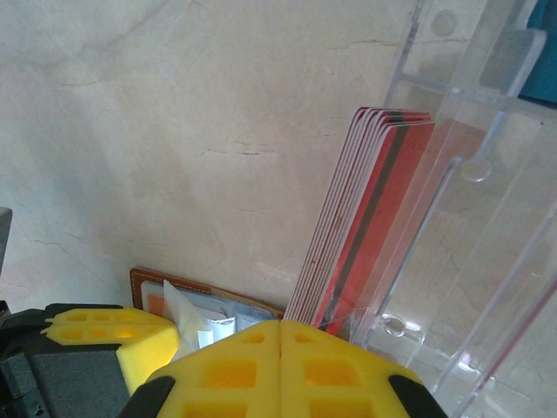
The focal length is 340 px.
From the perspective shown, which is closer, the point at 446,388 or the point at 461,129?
the point at 461,129

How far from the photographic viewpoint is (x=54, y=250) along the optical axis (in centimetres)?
24.4

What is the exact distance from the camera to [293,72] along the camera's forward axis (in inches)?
5.32

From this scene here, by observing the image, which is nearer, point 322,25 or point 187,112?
point 322,25

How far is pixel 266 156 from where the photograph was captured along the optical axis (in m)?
0.15

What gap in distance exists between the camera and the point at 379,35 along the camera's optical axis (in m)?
0.12

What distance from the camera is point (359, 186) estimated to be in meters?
0.08

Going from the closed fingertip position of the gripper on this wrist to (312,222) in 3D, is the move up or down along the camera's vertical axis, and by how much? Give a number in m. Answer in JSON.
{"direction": "up", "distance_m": 0.030}

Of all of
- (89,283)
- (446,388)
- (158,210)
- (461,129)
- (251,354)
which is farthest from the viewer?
(89,283)

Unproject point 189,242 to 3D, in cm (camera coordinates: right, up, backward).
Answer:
(-4.6, -1.8, -18.6)

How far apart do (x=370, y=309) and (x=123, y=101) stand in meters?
0.16

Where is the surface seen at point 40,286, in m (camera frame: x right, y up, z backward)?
(-0.185, -0.060, -0.268)

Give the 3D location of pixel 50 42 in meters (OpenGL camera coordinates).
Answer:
(-0.122, 0.091, -0.184)

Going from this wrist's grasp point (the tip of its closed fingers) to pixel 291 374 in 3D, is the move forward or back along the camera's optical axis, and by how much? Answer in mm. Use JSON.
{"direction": "back", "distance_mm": 29}

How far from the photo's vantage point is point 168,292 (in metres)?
0.19

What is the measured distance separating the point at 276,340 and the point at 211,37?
0.416ft

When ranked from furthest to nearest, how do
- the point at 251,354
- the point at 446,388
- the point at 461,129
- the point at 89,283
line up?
the point at 89,283 > the point at 446,388 > the point at 461,129 > the point at 251,354

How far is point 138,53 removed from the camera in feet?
0.54

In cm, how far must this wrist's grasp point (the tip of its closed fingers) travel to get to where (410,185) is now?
7.5

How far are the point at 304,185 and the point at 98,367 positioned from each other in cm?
12.5

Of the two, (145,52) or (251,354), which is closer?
(251,354)

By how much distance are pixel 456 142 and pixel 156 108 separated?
0.13 metres

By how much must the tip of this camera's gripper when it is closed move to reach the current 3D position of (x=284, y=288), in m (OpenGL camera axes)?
(0.003, -0.004, -0.076)

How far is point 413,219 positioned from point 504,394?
0.08 meters

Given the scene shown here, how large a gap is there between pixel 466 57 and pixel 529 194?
51mm

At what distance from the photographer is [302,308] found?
0.09 metres

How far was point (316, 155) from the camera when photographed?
14.2cm
